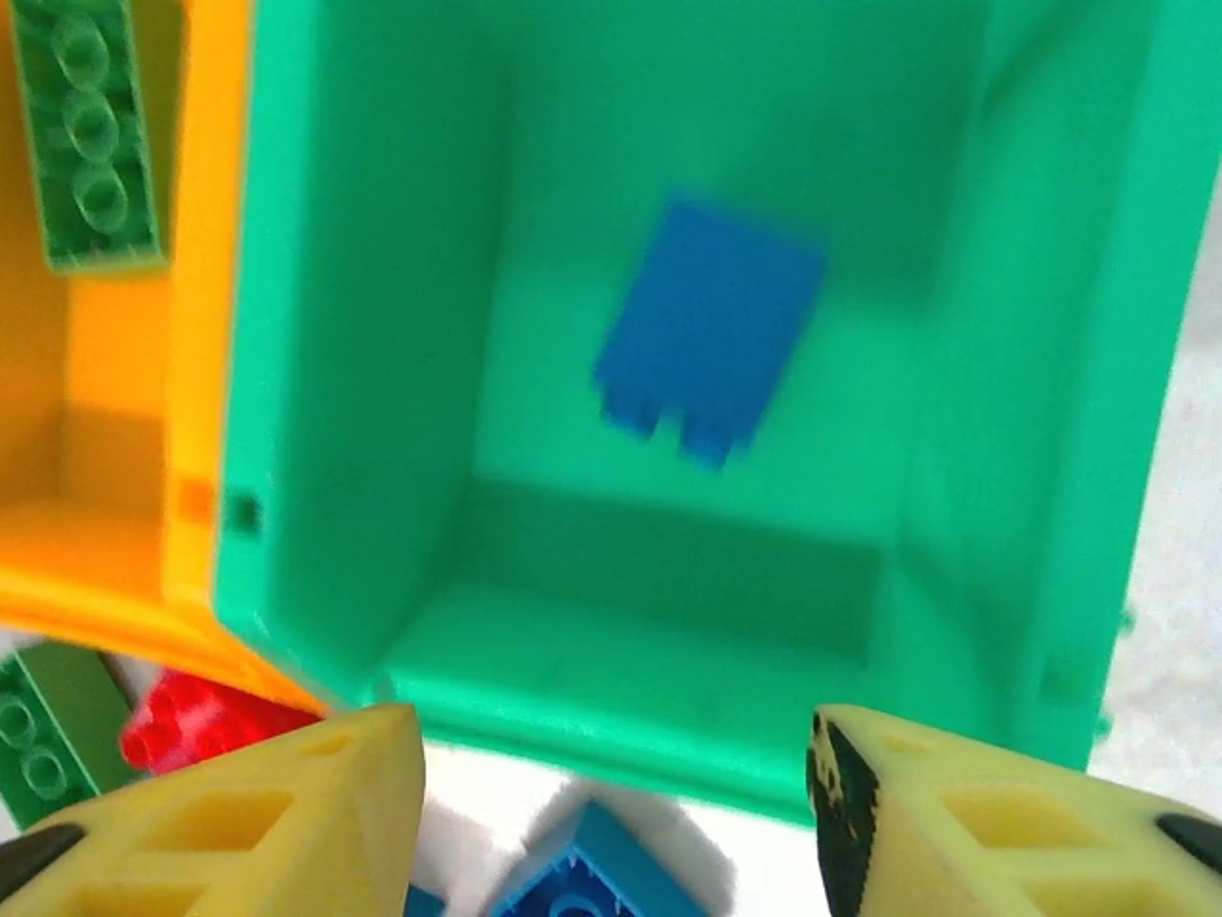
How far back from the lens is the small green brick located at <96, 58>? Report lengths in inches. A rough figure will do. 7 inches
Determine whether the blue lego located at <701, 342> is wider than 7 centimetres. No
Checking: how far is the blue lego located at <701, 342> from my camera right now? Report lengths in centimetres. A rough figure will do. 14 centimetres
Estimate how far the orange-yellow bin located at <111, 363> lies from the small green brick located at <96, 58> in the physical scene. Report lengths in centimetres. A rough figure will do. 7 centimetres
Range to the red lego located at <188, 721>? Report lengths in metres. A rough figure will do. 0.19 metres
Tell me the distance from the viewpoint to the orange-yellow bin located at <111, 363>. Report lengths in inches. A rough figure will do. 8 inches
